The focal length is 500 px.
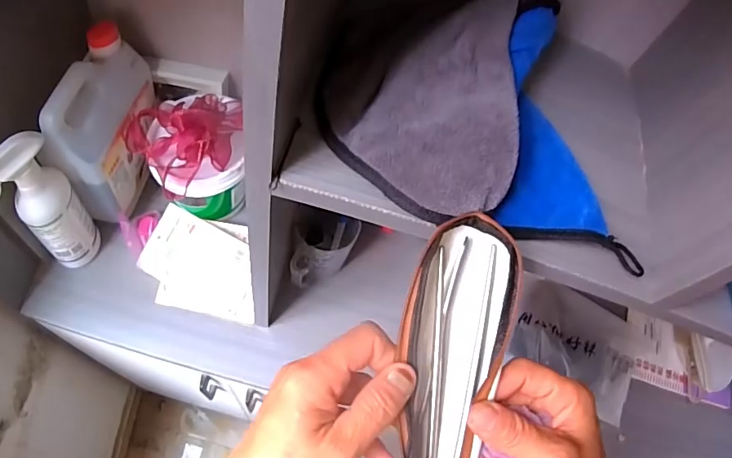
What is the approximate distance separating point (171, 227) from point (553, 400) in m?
0.481

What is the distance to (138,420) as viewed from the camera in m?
1.129

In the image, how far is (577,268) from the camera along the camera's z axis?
1.030ft

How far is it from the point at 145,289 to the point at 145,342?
0.065 metres

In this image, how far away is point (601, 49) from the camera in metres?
0.422

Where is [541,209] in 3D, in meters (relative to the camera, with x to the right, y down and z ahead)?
(0.114, -0.015, 0.314)

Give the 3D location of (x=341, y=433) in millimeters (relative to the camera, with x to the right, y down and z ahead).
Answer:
(-12, 98, 227)

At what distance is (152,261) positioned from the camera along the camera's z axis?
564 millimetres

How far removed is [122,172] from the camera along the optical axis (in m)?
0.534

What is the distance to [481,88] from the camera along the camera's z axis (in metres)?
0.283

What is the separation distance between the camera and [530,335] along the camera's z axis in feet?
1.952

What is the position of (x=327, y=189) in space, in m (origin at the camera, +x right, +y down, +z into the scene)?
(-0.023, -0.024, 0.299)

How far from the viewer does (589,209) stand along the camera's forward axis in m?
0.314

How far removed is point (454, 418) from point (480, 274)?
0.087 m

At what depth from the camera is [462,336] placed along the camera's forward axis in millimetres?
285
